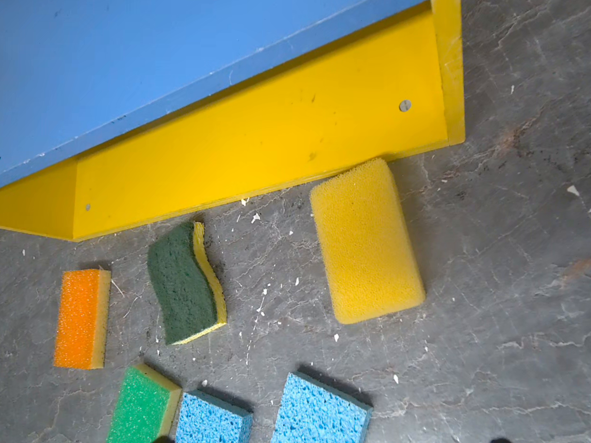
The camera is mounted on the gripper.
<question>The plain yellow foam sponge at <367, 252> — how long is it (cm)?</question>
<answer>roughly 11.2cm</answer>
